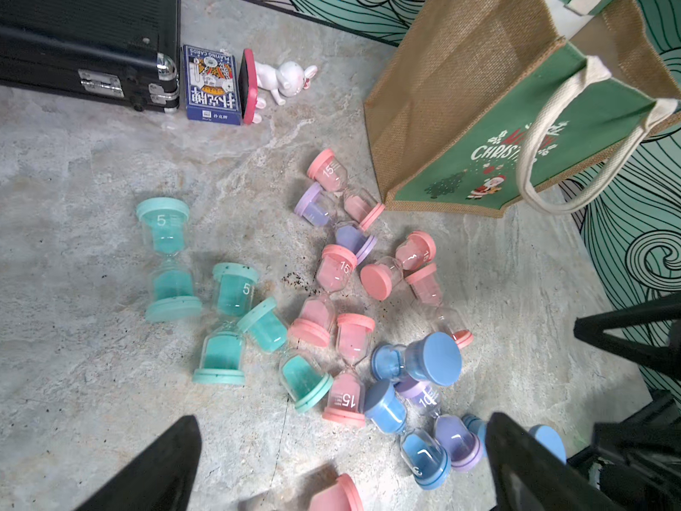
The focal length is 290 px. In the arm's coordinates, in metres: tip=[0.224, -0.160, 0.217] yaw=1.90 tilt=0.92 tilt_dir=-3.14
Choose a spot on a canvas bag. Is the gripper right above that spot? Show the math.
Canvas bag: at (493, 110)
Spot straight below the gripper: (255, 398)
Offset right in the picture ≈ 0.168 m
Offset up in the picture ≈ 0.234 m
Picture right, in the arm's axes = (cos(yaw), sin(yaw)) = (cos(1.90), sin(1.90)) = (-0.323, 0.946)
Picture up, in the arm's axes = (-sin(yaw), cos(yaw)) = (-0.946, -0.323)
Move = offset right × picture right + offset up × picture up = 0.168 × (-0.323, 0.946) + 0.234 × (-0.946, -0.323) = (-0.276, 0.083) m
Target = tip + move = (0.224, -0.160) + (-0.276, 0.083) = (-0.052, -0.077) m
Distance to move = √((-0.276)² + 0.083²) = 0.288 m
Lined up (within 0.02 m)? 0.288 ≥ 0.02, so no
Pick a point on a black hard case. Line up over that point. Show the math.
Black hard case: at (96, 50)
Spot straight below the gripper: (255, 398)
Offset right in the picture ≈ -0.179 m
Offset up in the picture ≈ 0.275 m
Picture right, in the arm's axes = (cos(yaw), sin(yaw)) = (cos(1.90), sin(1.90)) = (-0.323, 0.946)
Picture up, in the arm's axes = (-sin(yaw), cos(yaw)) = (-0.946, -0.323)
Move = offset right × picture right + offset up × picture up = -0.179 × (-0.323, 0.946) + 0.275 × (-0.946, -0.323) = (-0.202, -0.258) m
Target = tip + move = (0.224, -0.160) + (-0.202, -0.258) = (0.022, -0.418) m
Distance to move = √((-0.202)² + (-0.258)²) = 0.328 m
Lined up before the move (within 0.02 m)? 0.328 ≥ 0.02, so no
